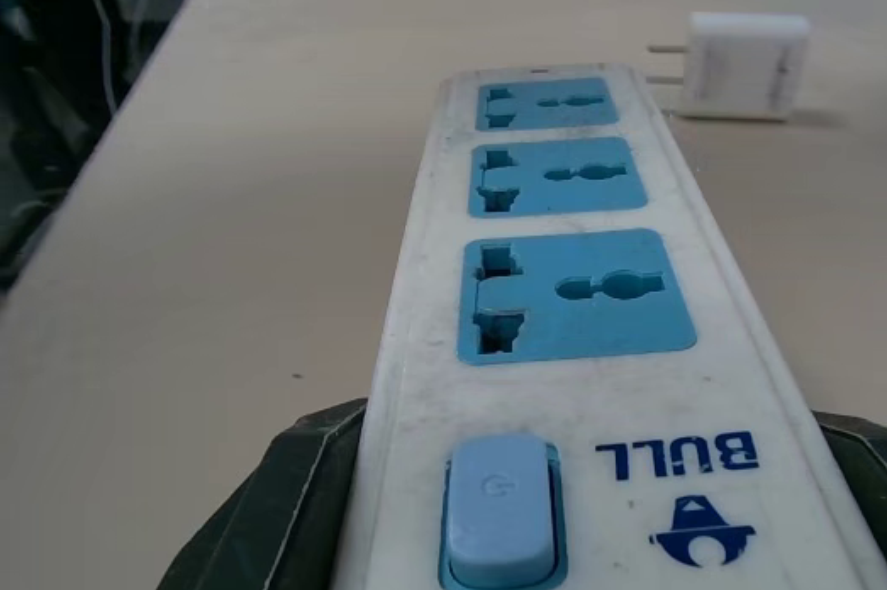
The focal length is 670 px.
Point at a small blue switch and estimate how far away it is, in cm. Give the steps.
Pixel: (497, 526)
Edges: (500, 434), (500, 589)
Size in the image = 589 - 434 = 155 px
Physical size ~ 1.6 cm
Depth = focal length * physical size / size in the image = 670 * 1.6 / 155 = 6.9 cm
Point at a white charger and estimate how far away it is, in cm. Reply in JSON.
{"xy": [743, 56], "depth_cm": 24.1}
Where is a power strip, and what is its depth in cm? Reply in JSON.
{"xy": [604, 517], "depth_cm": 7.0}
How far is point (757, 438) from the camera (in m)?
0.075
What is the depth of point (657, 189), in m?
0.125
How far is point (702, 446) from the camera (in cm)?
7.5
